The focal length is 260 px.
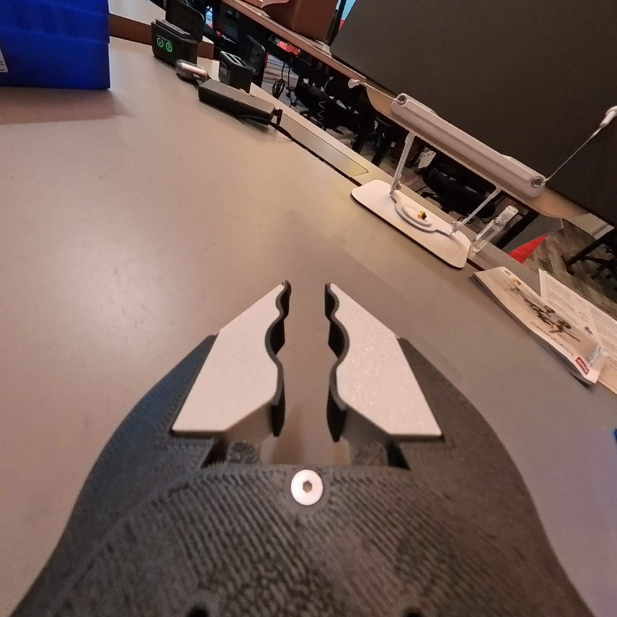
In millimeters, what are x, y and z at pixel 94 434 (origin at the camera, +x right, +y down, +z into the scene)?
(-107, 63, 130)

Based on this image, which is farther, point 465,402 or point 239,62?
point 239,62

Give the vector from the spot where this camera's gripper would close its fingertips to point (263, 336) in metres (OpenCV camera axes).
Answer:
(-0.016, 0.025, -0.059)

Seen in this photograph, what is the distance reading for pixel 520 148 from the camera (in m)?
0.301

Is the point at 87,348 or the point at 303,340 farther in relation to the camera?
the point at 303,340

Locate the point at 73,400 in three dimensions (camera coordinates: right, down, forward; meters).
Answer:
(-0.122, 0.048, 0.135)

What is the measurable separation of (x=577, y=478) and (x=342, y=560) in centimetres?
31.3

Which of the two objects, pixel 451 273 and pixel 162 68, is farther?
pixel 162 68

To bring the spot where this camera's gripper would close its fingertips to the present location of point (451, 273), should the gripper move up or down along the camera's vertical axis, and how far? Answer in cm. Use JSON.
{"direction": "up", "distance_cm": 3.8}

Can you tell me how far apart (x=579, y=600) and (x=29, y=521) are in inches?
6.85

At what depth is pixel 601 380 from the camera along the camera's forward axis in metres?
0.349

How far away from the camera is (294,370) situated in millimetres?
193

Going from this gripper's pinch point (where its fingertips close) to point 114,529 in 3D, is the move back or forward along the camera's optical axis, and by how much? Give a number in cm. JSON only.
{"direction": "back", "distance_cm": 10.8}

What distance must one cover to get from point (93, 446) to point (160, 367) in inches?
1.88

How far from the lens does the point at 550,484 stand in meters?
0.211

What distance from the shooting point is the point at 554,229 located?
6.080 feet

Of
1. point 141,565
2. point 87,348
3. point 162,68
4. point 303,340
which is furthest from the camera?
point 162,68

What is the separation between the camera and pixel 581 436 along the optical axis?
263mm

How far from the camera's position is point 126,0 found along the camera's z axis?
62.4cm

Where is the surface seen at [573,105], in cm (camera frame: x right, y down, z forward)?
(28.7, -21.9, 28.0)

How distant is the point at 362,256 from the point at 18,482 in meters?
0.326

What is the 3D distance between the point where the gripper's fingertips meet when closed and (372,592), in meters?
0.128

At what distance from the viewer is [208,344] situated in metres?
0.090

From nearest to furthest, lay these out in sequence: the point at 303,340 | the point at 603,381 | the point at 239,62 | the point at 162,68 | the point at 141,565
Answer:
the point at 141,565
the point at 303,340
the point at 603,381
the point at 162,68
the point at 239,62

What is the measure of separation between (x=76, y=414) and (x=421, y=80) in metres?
0.472

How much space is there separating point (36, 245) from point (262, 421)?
0.223 meters

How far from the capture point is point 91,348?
0.502 ft
